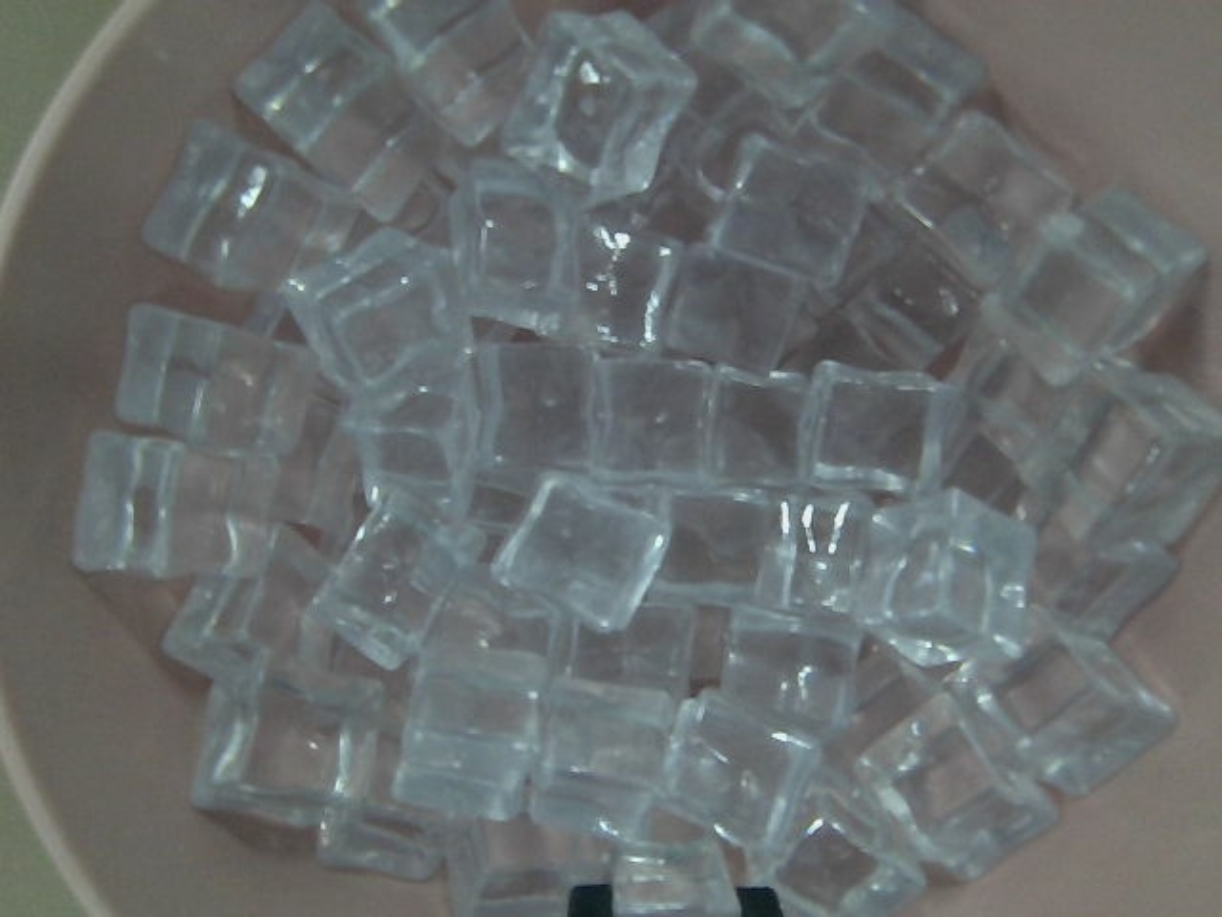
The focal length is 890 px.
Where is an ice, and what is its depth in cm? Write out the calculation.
Position in the image: (239, 214)
Edge pixels: (219, 285), (282, 157)
Apparent size = sqrt((282 - 219)^2 + (285 - 157)^2) = 143 px
Physical size ≈ 2.4 cm
Depth = focal length * physical size / apparent size = 890 * 2.4 / 143 = 14.9 cm
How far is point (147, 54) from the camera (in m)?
0.127
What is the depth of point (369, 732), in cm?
15.9
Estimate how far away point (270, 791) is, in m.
0.153
